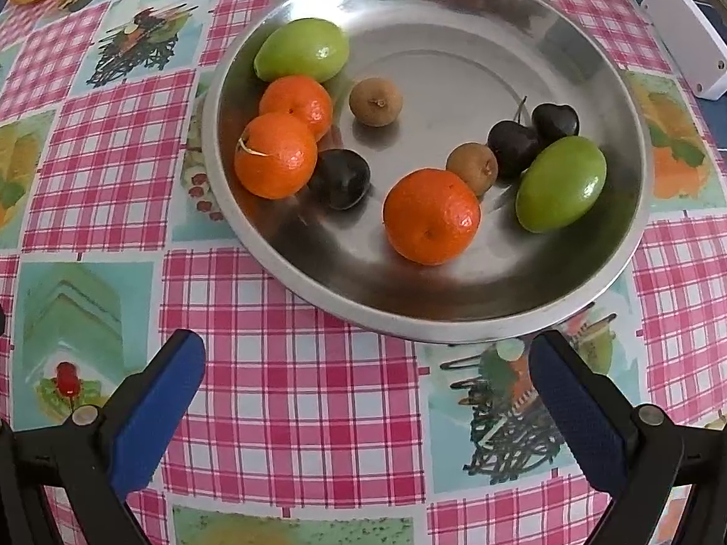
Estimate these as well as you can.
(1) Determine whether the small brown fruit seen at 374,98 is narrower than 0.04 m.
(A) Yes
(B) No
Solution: (A)
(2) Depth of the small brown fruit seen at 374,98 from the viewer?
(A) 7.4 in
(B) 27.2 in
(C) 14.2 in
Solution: (A)
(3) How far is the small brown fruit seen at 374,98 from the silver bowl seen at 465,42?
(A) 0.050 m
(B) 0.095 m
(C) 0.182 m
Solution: (B)
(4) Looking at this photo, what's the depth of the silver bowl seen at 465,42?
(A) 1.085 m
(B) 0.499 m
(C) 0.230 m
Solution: (C)
